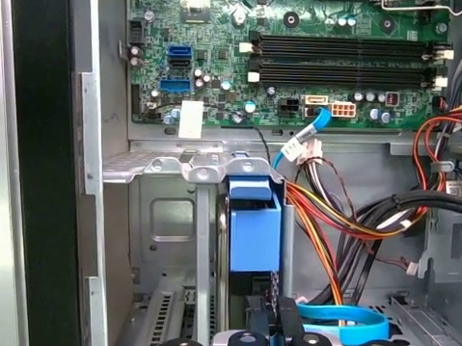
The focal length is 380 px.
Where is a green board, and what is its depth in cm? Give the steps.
Pixel: (193, 4)
Endpoints: (141, 24), (446, 29)
Size in pixels = √((446 − 141)² + (29 − 24)²) = 305 px
Actual size ≈ 23.2 cm
Distance from the camera = focal length × actual size ÷ size in pixels = 380 × 23.2 ÷ 305 = 28.9 cm
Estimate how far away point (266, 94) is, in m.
0.288
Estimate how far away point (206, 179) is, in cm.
15.3
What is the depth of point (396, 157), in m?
0.316
